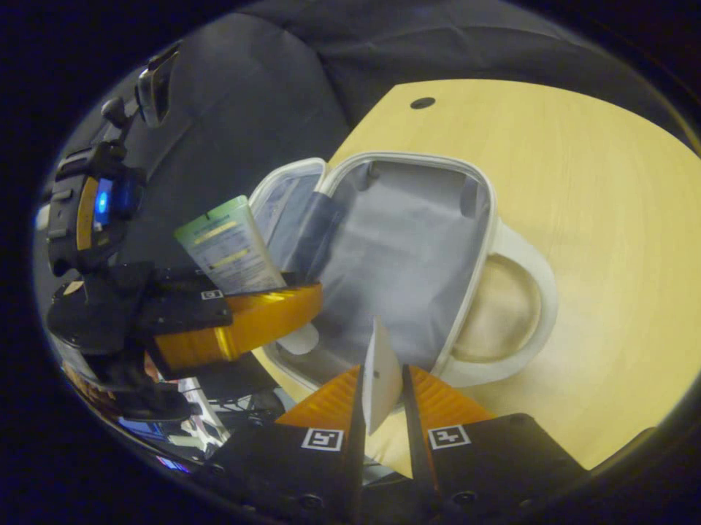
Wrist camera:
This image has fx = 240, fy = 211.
[request] Give me the range from the camera to the spot at (412, 220).
Options: 117 mm | 559 mm | 256 mm
[reply] 256 mm
[request] From where this photo was taken, how far away is the spot at (400, 288)?
Options: 240 mm | 156 mm | 101 mm | 371 mm
[reply] 240 mm
[request] How far into the scene is the spot at (449, 209), counting from the camera?
Options: 985 mm | 478 mm | 232 mm | 2027 mm
[reply] 232 mm
[request] Is the spot at (364, 319) more distant from the camera than 300 mm?
Options: No | Yes
[reply] No
[request] Estimate the distance between the camera and the spot at (299, 186).
Options: 90 mm | 175 mm | 46 mm | 339 mm
[reply] 339 mm
[request] How far away does the spot at (215, 154) sit from the point where this was shot?
Options: 1243 mm | 290 mm | 600 mm
[reply] 600 mm
[request] Find the distance between the spot at (412, 220) and the spot at (364, 319).
Options: 138 mm | 77 mm
[reply] 138 mm
